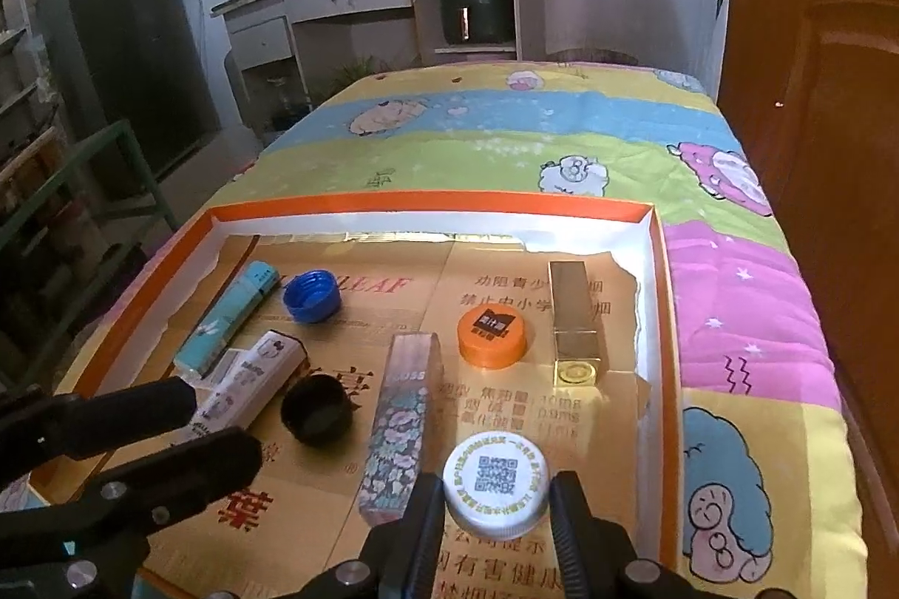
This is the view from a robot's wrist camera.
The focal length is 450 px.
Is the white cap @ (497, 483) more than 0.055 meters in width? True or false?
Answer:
false
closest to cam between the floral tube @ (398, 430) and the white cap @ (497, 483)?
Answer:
the white cap
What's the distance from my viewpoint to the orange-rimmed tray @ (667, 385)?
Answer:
0.157 meters
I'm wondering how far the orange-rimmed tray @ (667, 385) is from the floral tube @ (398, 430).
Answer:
0.098 meters
